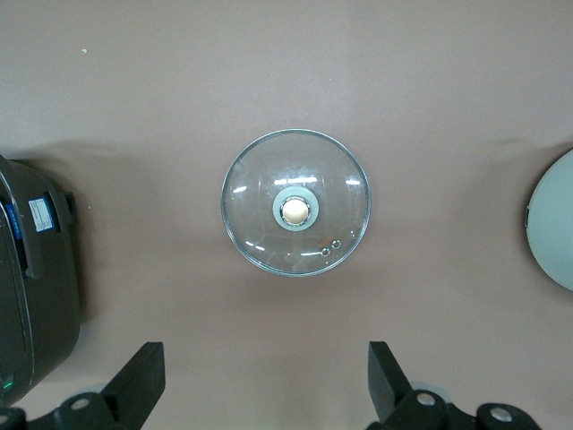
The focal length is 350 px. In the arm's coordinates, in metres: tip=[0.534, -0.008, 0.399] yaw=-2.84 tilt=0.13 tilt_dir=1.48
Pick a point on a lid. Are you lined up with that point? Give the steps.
Lid: pixel (295, 202)
Spot straight below the gripper: (294, 211)
Offset right in the image ≈ 0.003 m
Offset up in the image ≈ 0.013 m
Image right, in the arm's axes = (cos(yaw), sin(yaw)) = (cos(-2.84), sin(-2.84)) = (-0.955, -0.297)
Image up, in the arm's axes = (-sin(yaw), cos(yaw)) = (0.297, -0.955)
Move = offset right × image right + offset up × image up = 0.003 × (-0.955, -0.297) + 0.013 × (0.297, -0.955) = (0.001, -0.013) m
Goal = tip + move = (0.534, -0.008) + (0.001, -0.013) = (0.535, -0.021) m
Length of the move = √(0.001² + (-0.013)²) = 0.013 m
Lined up (within 0.02 m)? 0.013 < 0.02, so yes
